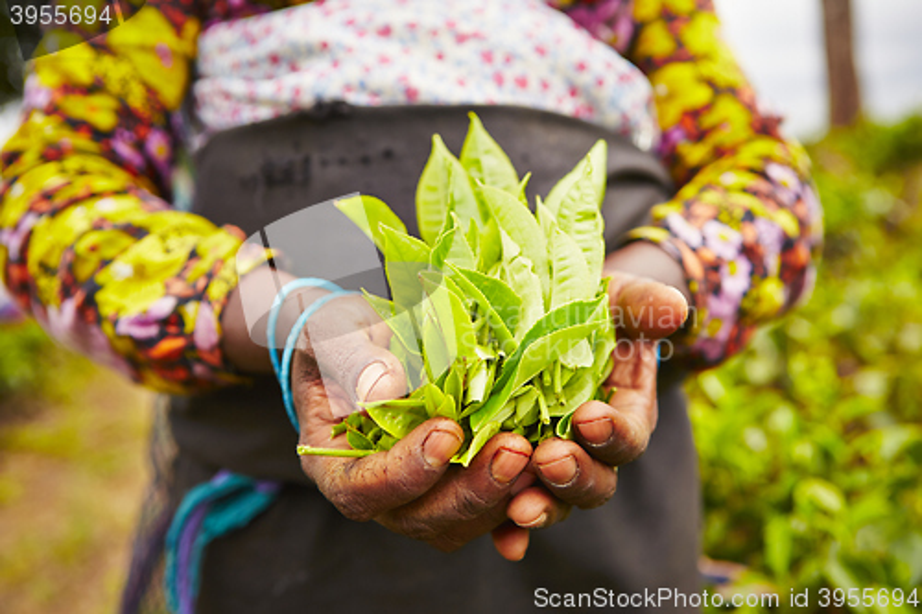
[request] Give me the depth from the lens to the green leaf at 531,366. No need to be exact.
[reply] About 33 centimeters.
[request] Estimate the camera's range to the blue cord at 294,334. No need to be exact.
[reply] About 36 centimeters.
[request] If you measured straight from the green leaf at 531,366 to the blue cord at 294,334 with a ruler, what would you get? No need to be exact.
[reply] About 11 centimeters.
